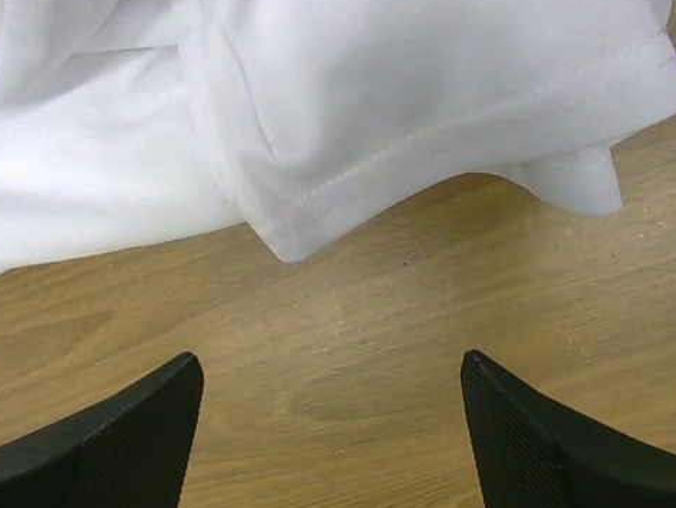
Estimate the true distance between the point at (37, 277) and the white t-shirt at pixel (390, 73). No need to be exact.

around 186 millimeters

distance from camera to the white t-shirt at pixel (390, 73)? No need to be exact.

around 147 millimeters

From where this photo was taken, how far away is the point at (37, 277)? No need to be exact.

around 248 millimeters

